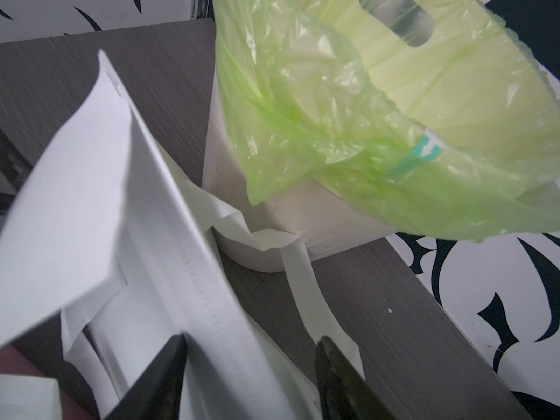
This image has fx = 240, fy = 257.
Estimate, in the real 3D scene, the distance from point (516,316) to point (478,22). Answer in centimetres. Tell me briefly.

The distance separating point (516,316) and point (478,22) is roughly 43.6 cm.

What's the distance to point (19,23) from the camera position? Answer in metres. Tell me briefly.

The range from the camera to point (19,23) is 0.373 m.

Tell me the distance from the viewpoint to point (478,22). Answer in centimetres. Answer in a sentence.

From where the picture was taken, point (478,22) is about 24.3 cm away.

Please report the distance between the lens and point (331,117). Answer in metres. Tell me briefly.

Looking through the camera, point (331,117) is about 0.103 m away.

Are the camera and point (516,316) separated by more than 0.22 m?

yes

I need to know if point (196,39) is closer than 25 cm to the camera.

no

